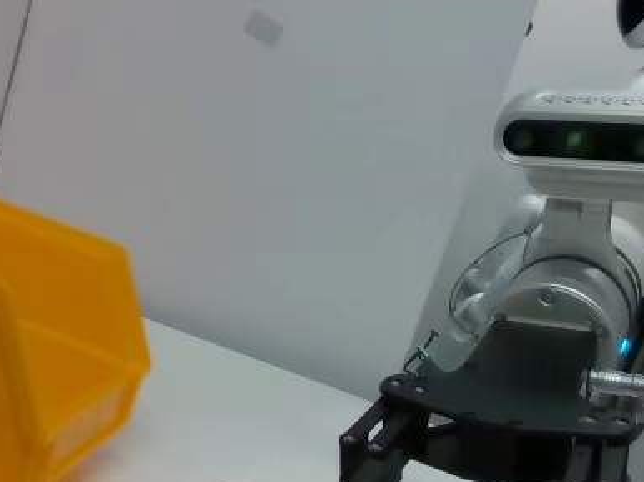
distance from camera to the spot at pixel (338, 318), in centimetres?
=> 89.5 cm
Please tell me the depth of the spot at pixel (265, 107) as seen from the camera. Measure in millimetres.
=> 872 mm
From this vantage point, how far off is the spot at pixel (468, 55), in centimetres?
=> 86.1 cm
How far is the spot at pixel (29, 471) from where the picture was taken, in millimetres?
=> 448 mm
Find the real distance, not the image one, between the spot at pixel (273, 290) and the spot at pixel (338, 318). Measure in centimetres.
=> 6.2 cm
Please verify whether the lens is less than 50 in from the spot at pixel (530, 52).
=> nope
